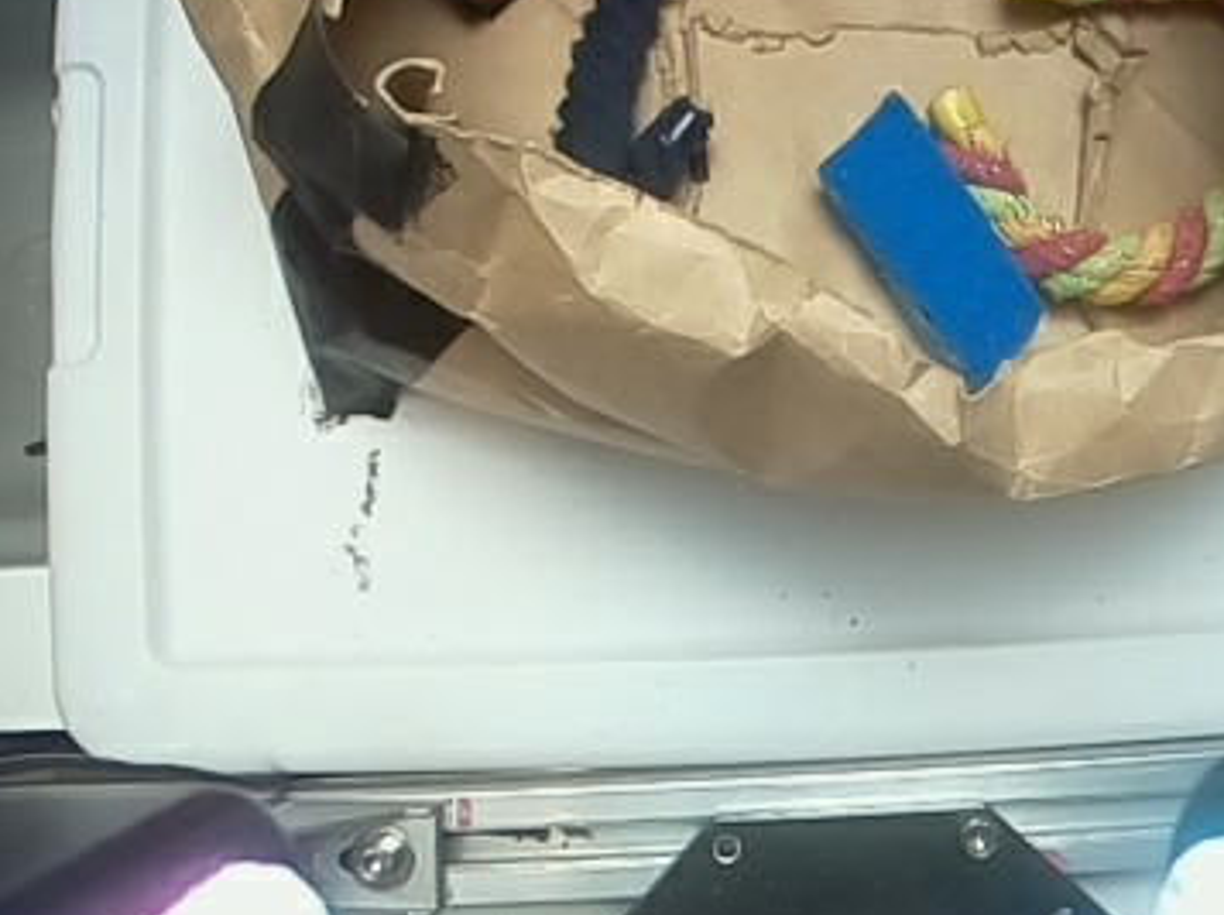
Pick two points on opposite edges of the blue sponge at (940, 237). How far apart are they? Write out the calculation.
Physical size ≈ 3.0 cm
Opposite edges: (880, 280), (982, 209)
Size in the image = √((982 - 880)² + (280 - 209)²) = 124 px
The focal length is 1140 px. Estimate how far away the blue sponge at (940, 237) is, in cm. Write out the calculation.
Depth = focal length · physical size / size in the image = 1140 · 3.0 / 124 = 27.6 cm
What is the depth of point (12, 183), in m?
0.331
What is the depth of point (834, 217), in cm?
29.6
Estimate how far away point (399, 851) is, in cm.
28.6
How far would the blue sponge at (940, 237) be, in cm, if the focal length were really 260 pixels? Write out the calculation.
Depth = focal length · physical size / size in the image = 260 · 3.0 / 124 = 6.3 cm
